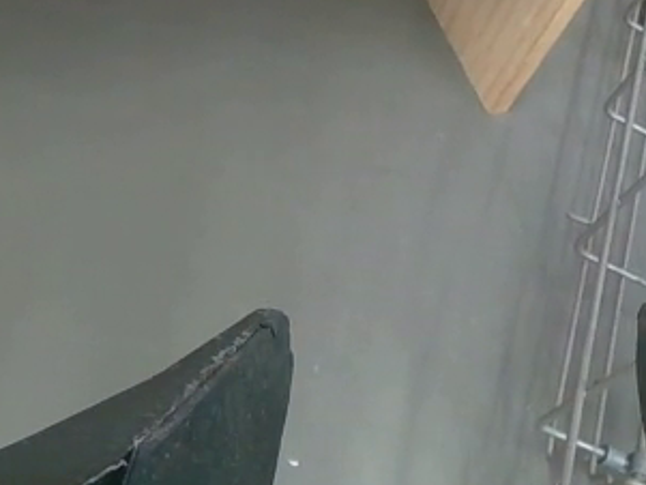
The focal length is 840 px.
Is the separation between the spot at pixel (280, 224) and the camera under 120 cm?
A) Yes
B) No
A)
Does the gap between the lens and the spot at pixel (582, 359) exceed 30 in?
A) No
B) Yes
A)
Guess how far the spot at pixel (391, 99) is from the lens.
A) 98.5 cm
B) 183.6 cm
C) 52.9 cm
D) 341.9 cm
C)
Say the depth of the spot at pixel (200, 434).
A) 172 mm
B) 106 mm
B)
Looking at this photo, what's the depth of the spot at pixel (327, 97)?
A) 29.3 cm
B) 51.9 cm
B)
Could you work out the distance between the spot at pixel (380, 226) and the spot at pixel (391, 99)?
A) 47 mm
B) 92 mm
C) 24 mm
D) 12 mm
B)
